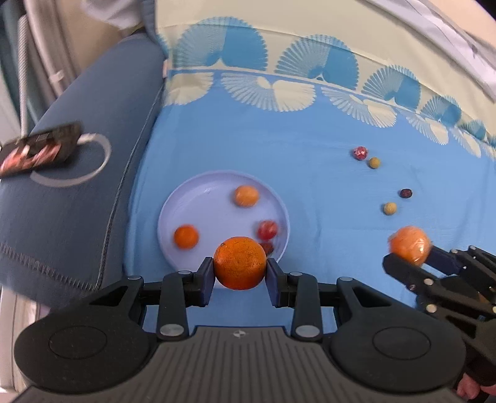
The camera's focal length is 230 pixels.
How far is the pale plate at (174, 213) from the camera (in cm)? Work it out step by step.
Real span ≈ 20.2 cm
Edges: (157, 227), (285, 209)
Span in pixels = √((285 − 157)² + (227 − 209)²) = 129 px
Distance = focal length × real span / span in pixels = 230 × 20.2 / 129 = 36.0 cm
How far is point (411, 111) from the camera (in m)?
0.63
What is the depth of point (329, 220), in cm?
38.4
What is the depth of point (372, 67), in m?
0.55
